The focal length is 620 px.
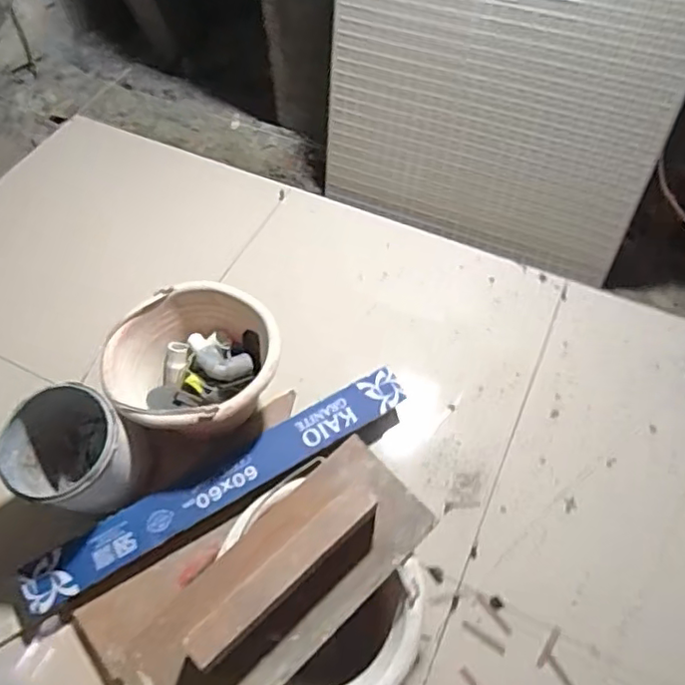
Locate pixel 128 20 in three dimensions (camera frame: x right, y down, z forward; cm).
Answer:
(-54.6, -82.3, 152.5)

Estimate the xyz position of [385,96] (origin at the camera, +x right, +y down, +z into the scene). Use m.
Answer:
(0.081, -0.463, 1.126)

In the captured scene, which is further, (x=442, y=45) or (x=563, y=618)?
(x=442, y=45)

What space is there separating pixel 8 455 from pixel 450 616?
0.633 meters

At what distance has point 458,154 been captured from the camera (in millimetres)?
1129

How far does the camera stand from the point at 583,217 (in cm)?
106.2

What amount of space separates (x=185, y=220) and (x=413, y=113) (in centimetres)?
55.0

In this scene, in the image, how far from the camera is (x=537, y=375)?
103.8cm

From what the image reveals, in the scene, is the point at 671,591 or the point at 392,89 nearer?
the point at 671,591

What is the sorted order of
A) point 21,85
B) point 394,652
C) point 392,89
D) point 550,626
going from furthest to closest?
point 21,85 > point 392,89 > point 550,626 > point 394,652

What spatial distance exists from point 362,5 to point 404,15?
79 mm

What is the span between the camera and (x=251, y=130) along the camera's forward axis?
1.426 metres

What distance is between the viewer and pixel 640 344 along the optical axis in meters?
1.061

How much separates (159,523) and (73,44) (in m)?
1.188

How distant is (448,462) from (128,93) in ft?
3.793

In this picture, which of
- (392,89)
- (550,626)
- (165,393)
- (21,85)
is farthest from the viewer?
(21,85)

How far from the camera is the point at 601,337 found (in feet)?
3.514

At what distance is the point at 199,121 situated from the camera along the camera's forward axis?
1453 millimetres

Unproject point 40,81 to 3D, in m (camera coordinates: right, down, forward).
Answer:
(-0.724, -0.629, 1.447)

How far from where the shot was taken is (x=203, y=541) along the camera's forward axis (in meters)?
0.886

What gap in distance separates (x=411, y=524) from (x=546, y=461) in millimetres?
319

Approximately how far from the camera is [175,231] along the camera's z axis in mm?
1350

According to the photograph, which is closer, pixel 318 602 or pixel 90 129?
pixel 318 602
